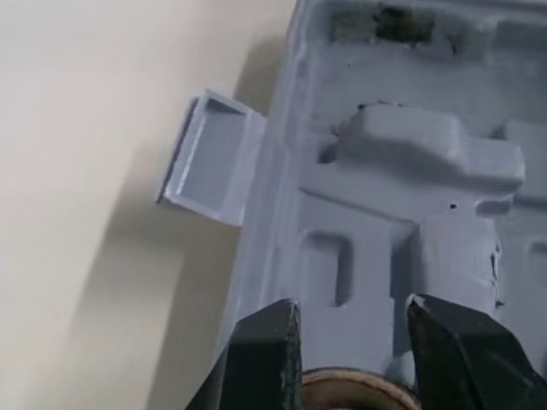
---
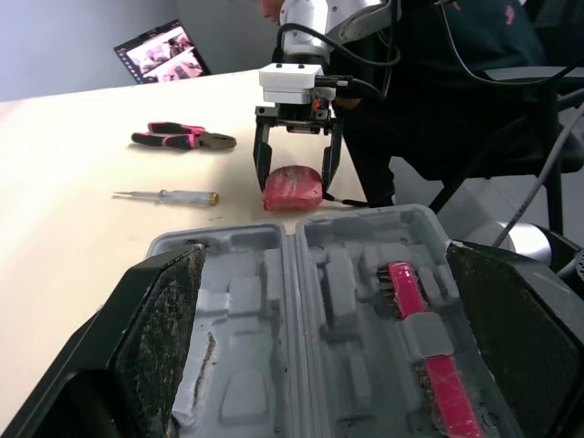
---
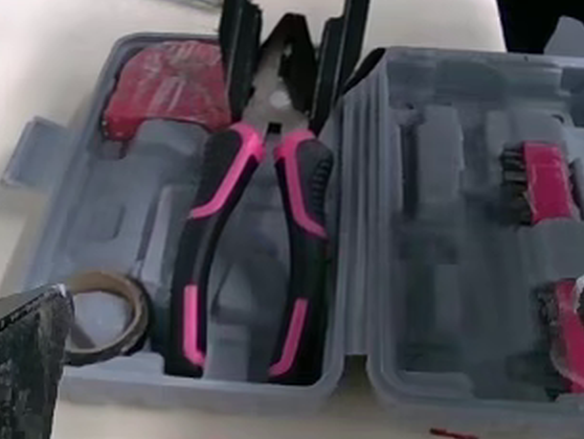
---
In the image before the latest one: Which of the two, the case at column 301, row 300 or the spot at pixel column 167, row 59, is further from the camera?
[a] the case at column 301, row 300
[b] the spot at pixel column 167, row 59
b
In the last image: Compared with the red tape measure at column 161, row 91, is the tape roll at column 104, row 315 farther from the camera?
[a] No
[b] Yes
a
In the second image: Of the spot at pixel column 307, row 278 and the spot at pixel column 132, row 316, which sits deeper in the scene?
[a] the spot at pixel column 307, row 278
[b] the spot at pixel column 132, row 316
a
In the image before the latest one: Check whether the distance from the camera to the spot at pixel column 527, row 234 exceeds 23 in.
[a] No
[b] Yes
a
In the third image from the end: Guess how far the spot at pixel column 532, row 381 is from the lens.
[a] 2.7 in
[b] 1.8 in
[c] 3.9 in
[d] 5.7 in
a
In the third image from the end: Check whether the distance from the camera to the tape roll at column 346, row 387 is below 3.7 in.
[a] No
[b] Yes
a
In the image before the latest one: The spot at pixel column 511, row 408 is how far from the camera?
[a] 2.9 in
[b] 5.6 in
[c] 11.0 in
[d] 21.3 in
a
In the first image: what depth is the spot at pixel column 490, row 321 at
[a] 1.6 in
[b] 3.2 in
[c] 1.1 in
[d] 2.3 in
b
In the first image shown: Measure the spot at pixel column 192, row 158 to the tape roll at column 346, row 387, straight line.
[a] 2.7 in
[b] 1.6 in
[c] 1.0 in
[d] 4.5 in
a
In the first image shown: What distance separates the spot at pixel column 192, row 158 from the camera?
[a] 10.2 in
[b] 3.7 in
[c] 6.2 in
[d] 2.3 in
c
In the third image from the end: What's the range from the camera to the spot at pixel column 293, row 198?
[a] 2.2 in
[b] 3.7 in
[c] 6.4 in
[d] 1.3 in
c
